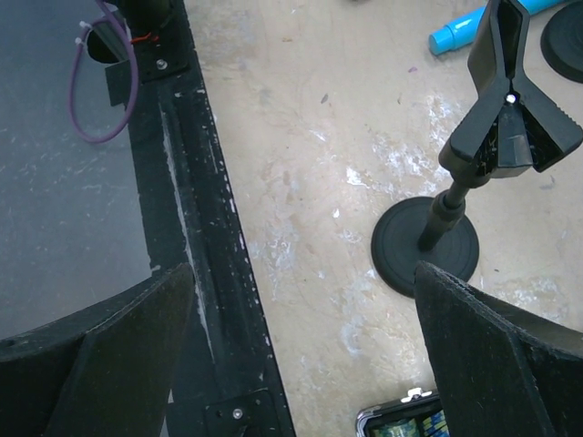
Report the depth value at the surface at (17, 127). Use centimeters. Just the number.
55.1
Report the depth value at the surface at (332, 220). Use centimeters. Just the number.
44.4
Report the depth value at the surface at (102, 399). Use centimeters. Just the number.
8.7
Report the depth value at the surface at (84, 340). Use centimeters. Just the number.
8.3
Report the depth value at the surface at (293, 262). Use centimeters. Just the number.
43.8
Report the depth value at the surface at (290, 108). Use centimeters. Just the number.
49.6
